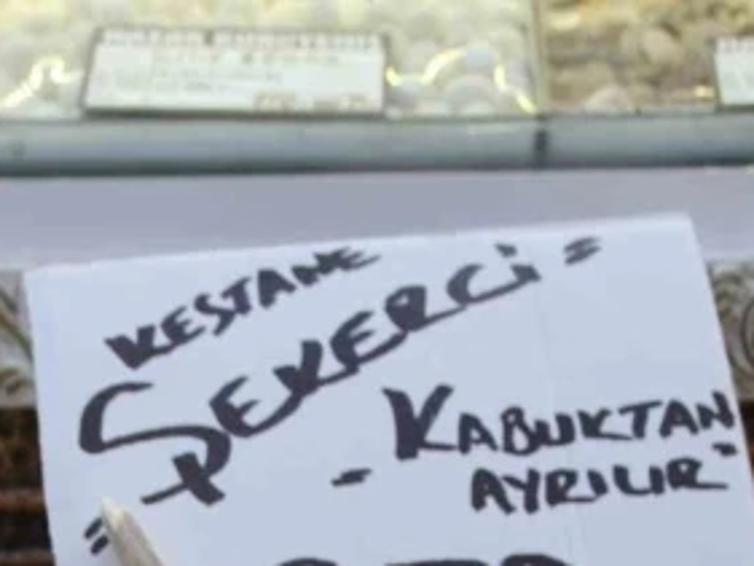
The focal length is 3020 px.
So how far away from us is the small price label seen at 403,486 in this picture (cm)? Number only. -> 67.5
